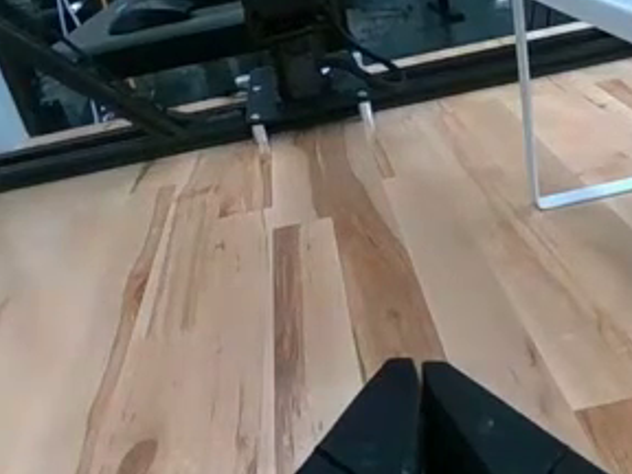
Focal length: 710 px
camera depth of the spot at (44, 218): 0.646 m.
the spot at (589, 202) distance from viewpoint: 0.469 m.
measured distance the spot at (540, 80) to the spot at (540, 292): 0.381 m.
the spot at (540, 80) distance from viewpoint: 0.708 m.
